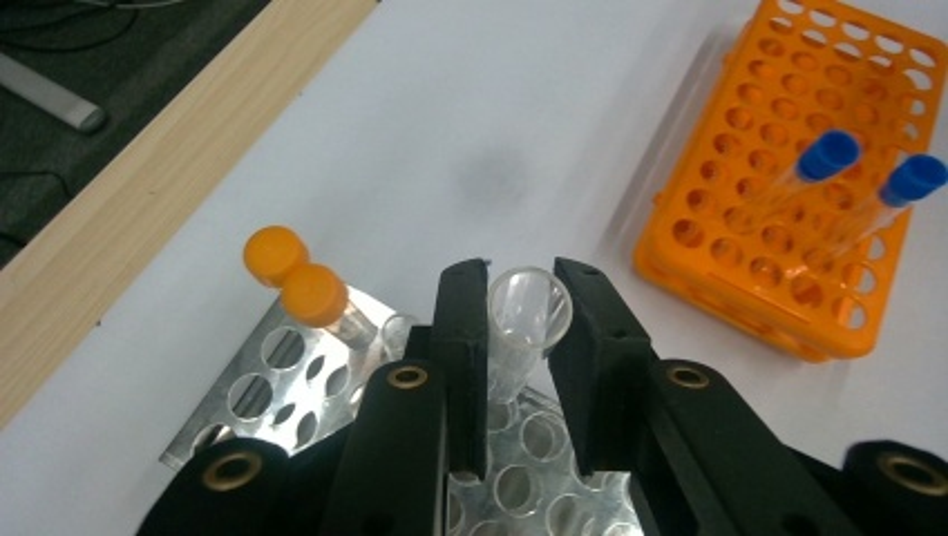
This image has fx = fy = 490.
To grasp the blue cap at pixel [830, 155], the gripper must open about 15 mm.
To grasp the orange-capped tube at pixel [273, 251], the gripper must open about 20 mm.
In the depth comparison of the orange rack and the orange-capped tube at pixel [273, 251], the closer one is the orange-capped tube.
